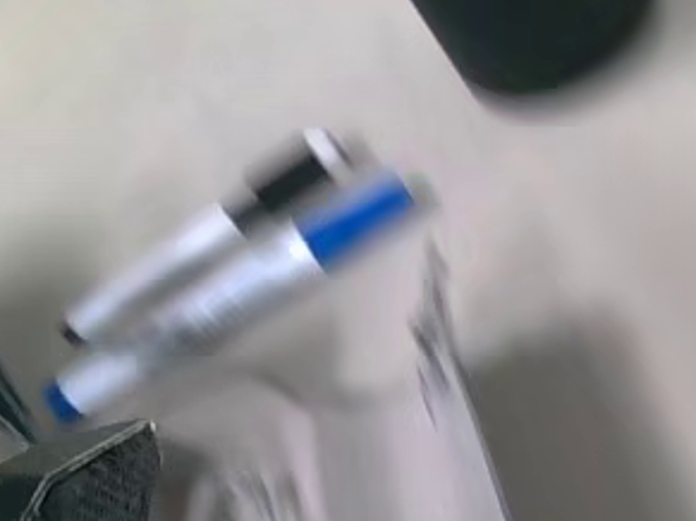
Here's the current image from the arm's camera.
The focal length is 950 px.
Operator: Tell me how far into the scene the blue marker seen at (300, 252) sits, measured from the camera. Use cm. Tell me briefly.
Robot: From the lens, the blue marker seen at (300, 252) is about 28 cm away.
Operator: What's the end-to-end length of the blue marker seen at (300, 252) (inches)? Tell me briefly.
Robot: From one end to the other, the blue marker seen at (300, 252) is roughly 5 in.
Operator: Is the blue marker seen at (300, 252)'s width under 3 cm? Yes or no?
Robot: yes
